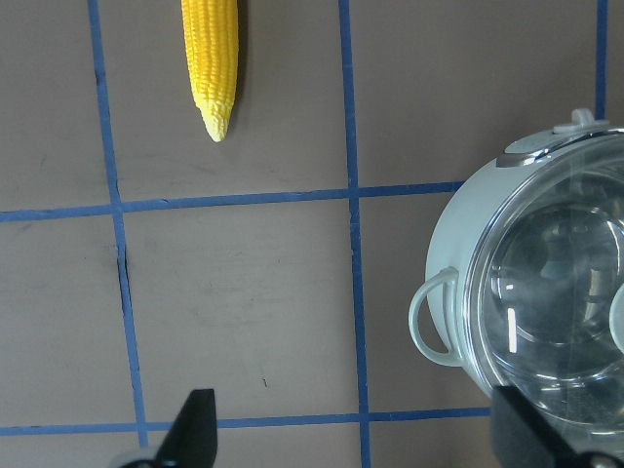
Laying a cloth over one half of the frame, right or left, which half leaves the part of the pot at 450,282 uncovered?
Left
Which way does the pot at 450,282 travel if it's shoved inward, toward the photo's middle, right or left?
Left
